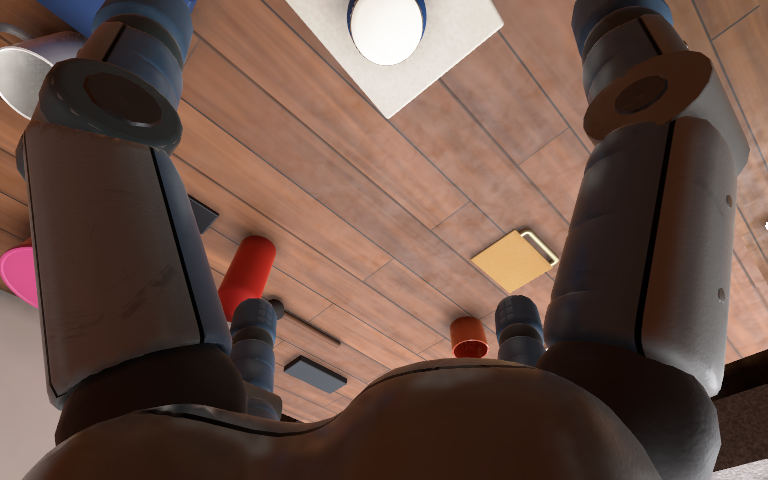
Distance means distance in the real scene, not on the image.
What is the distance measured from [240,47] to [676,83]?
53.8 centimetres

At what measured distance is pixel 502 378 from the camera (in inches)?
1.35

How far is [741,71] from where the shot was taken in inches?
47.63

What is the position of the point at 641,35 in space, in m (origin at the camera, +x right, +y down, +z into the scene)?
(0.054, -0.043, 0.080)

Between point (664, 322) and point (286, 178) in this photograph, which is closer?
point (664, 322)

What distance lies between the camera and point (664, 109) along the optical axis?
0.064m

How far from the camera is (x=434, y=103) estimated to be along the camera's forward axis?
0.537 meters

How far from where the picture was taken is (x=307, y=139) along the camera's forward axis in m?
0.573

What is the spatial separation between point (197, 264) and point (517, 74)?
1.790ft

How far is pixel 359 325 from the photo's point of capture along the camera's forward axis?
2.779 feet

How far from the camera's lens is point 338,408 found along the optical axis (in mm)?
1080

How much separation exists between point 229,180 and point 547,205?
528 millimetres

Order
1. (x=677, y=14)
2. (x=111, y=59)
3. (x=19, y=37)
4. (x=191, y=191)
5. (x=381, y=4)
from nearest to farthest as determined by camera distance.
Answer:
(x=111, y=59)
(x=381, y=4)
(x=19, y=37)
(x=191, y=191)
(x=677, y=14)

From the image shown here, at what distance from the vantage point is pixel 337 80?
519 mm

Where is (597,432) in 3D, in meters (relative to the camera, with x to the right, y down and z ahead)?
(0.017, 0.016, 0.031)

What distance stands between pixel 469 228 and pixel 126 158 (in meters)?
0.643

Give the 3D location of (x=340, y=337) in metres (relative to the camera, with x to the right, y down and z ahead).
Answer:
(-0.100, 0.224, 0.875)

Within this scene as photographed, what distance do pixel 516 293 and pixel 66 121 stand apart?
0.795m

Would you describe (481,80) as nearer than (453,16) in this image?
No

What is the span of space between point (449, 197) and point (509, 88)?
18.8cm

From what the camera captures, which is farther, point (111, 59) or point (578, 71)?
point (578, 71)

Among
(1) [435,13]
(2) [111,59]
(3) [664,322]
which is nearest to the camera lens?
(3) [664,322]

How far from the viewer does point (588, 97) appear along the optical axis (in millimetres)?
89
